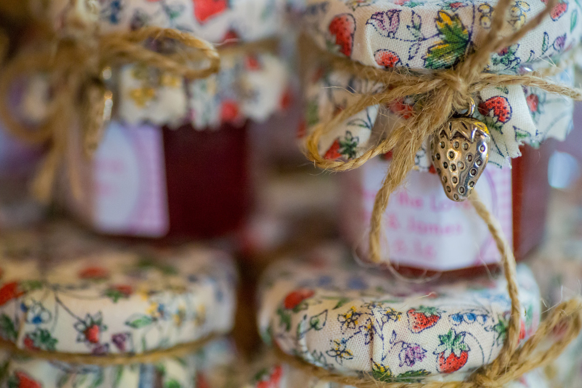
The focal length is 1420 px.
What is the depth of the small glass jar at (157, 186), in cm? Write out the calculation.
Opposite edges: (66, 163), (247, 167)
Physical size ≈ 3.4 cm
Apparent size = √((247 − 66)² + (167 − 163)²) = 181 px
Distance from the camera = focal length × physical size / apparent size = 1420 × 3.4 / 181 = 26.7 cm
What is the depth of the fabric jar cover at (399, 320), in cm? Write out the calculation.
Opposite edges: (259, 300), (536, 330)
Physical size ≈ 4.5 cm
Apparent size = √((536 − 259)² + (330 − 300)²) = 279 px
Distance from the camera = focal length × physical size / apparent size = 1420 × 4.5 / 279 = 22.9 cm
